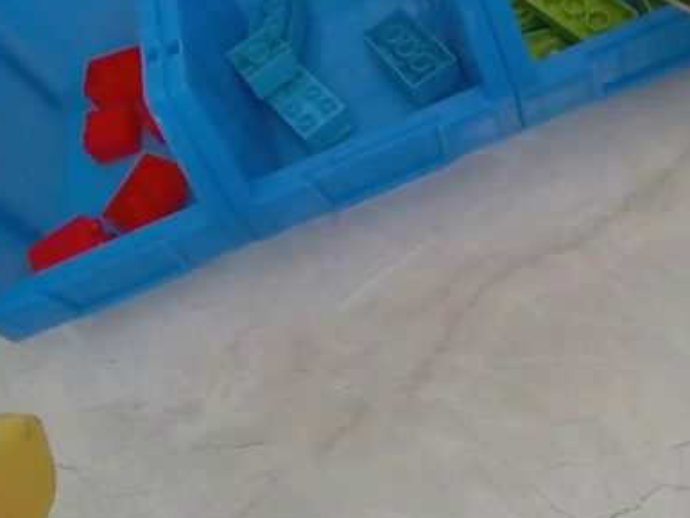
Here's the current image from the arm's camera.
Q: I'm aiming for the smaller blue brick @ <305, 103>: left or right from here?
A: left
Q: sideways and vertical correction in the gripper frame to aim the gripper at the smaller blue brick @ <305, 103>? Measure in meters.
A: left by 0.055 m and down by 0.070 m
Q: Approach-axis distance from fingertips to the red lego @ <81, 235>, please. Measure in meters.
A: 0.283 m
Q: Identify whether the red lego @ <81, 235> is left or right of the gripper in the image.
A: left
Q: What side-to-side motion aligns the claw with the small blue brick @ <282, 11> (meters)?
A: left by 0.077 m
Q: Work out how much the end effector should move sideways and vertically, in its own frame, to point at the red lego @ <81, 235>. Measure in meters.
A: left by 0.182 m and down by 0.131 m
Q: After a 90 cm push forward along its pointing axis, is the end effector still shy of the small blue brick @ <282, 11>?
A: no
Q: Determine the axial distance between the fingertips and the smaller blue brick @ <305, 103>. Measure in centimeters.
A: 33.7 cm
